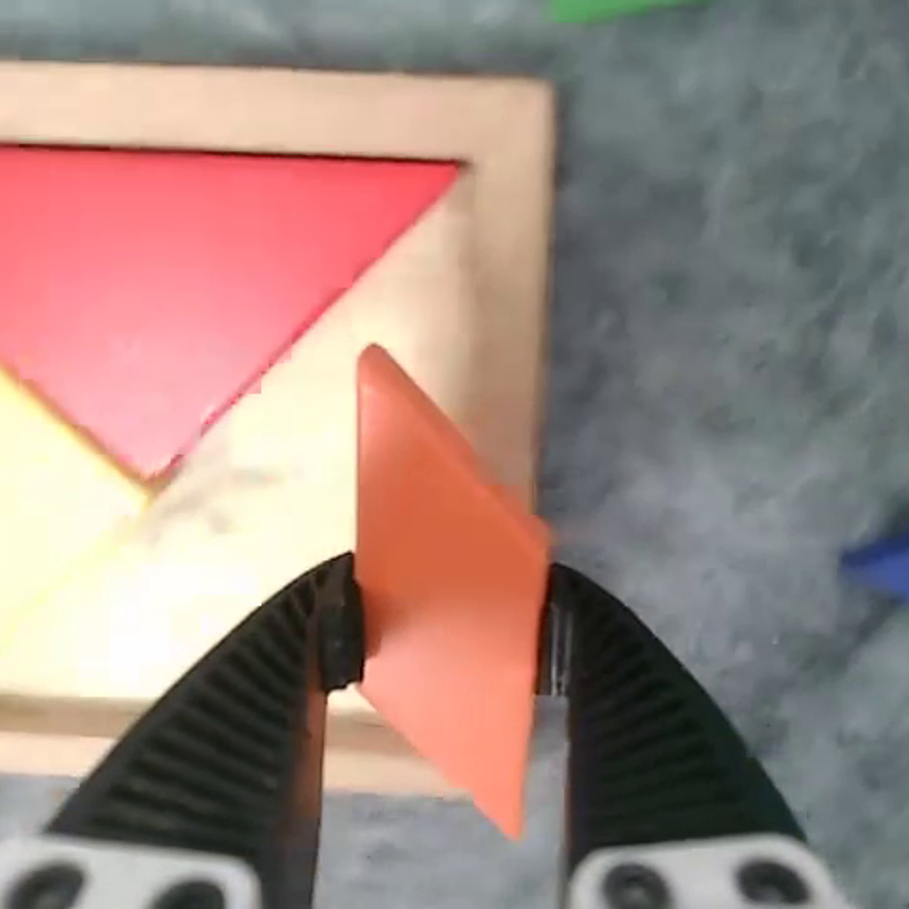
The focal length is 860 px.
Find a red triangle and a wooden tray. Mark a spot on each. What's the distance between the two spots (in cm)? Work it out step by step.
Red triangle: at (139, 283), depth ≈ 12.7 cm
Wooden tray: at (260, 502), depth ≈ 14.7 cm
Offset across the image ≈ 3.6 cm
Depth offset = 14.7 - 12.7 = 2.0 cm
Distance = √(offset across the image² + depth offset²) = √(3.6² + 2.0²) = 4.1 cm
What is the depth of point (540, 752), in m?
0.172
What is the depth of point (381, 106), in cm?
11.5
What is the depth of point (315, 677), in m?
0.104
